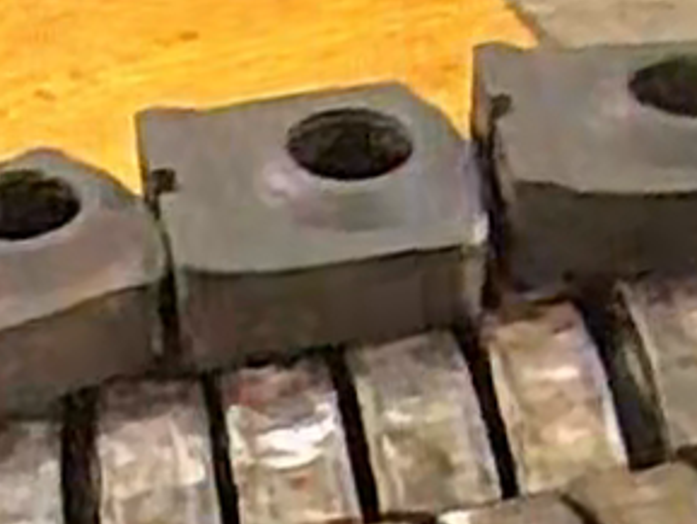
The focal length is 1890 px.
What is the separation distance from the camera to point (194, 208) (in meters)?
1.09

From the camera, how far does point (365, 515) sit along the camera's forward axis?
99.1 centimetres

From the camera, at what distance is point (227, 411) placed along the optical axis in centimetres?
104.4

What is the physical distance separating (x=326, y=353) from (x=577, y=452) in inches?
6.20

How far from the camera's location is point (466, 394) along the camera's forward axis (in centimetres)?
104.6

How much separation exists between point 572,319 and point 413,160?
5.17 inches

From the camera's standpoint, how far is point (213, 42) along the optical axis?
1.82 metres

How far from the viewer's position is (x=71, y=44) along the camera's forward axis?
187.5 centimetres

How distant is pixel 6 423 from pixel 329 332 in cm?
19.1

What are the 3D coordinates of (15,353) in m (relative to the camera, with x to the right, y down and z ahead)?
(-0.184, 0.051, 1.041)

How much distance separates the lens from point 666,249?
1.11m

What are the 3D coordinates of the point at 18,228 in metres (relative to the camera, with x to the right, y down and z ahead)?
(-0.189, -0.019, 1.075)

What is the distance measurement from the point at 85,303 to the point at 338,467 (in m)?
0.17

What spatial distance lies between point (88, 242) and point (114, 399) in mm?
91

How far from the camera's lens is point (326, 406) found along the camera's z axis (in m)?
1.04

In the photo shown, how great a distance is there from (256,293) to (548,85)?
0.24 m

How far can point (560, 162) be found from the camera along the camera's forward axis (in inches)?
43.12

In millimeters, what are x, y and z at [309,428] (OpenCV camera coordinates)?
(-21, 91, 1029)
